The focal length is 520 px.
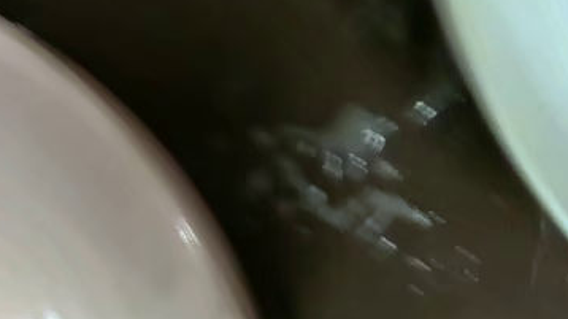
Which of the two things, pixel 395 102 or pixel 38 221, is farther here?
pixel 38 221

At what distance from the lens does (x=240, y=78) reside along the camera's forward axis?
3.50 inches

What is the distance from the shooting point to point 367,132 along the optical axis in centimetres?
8.7

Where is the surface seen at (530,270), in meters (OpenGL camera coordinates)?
(0.041, -0.018, -0.089)

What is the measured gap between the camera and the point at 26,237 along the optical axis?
108mm

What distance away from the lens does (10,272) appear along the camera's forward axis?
0.11m

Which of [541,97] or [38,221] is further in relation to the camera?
[38,221]

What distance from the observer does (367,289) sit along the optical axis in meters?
0.10

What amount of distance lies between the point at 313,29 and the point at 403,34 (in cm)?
1.4

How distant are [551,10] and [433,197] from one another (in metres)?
0.03

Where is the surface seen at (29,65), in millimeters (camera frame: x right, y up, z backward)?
(-50, 18, -96)

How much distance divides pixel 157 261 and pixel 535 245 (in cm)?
6.9

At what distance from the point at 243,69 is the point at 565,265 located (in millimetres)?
62

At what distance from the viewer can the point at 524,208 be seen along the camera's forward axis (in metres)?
0.09

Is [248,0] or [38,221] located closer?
[248,0]

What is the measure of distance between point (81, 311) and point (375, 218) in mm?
68

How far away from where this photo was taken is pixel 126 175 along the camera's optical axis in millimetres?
99

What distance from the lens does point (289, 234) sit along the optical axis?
96mm

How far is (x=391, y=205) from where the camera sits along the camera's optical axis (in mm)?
90

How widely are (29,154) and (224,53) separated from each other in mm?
48

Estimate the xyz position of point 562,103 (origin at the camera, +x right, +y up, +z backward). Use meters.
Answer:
(0.041, 0.008, -0.080)
